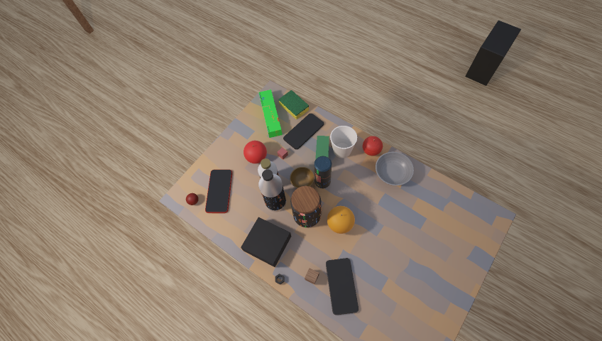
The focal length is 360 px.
Seen from the camera, which is farther off, the box located at column 266, row 241 or point column 323, row 99?
point column 323, row 99
need distance the phone located at column 341, row 286 to the can located at column 322, row 172
Answer in centimeters. Just the number.
33.6
How long would a straight line from the jar located at column 306, row 206 to the box located at column 266, row 241 be in centimeters? Just the number.
17.1
Depth estimate for the phone located at column 341, row 286, please. Answer in centimeters. Just the number.
104.5
Distance of the jar located at column 306, row 206 from the lens in centimeters? Just the number.
102.2
Need depth of the can located at column 322, row 172 from the camera. Answer in centimeters. Just the number.
107.9
